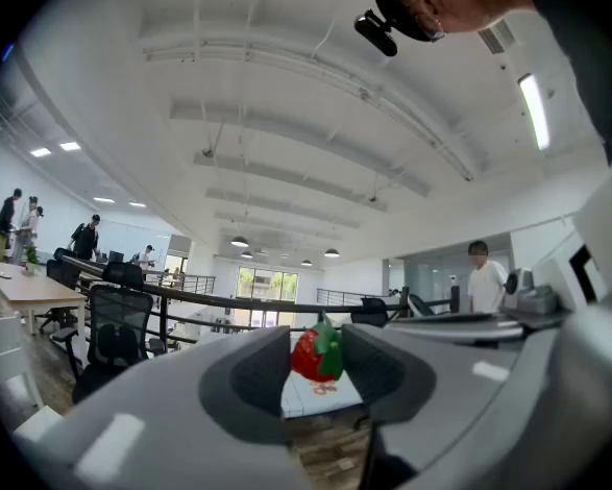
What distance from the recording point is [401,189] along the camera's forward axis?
3.447 metres

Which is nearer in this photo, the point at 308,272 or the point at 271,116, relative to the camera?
the point at 271,116

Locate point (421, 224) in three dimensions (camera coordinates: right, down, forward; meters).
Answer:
(3.074, -0.557, 3.579)

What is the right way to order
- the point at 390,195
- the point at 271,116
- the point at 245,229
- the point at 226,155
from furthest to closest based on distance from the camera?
1. the point at 245,229
2. the point at 390,195
3. the point at 226,155
4. the point at 271,116

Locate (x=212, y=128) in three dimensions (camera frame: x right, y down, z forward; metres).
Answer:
(-1.662, -2.046, 2.178)

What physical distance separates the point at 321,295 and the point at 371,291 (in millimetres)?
2754

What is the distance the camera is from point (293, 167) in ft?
11.286

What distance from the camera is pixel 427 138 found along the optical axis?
1.751m

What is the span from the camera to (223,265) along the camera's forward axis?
6181 mm

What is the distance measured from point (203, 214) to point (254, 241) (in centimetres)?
250.9

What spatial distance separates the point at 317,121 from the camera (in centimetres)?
214.1

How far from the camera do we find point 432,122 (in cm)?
145.6

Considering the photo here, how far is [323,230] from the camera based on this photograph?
6391mm

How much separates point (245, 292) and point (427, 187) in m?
7.287

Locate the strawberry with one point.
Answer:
[313,354]

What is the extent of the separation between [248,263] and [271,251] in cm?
111.7

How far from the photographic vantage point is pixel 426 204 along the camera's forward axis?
11.603 ft

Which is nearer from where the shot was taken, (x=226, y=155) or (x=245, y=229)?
(x=226, y=155)
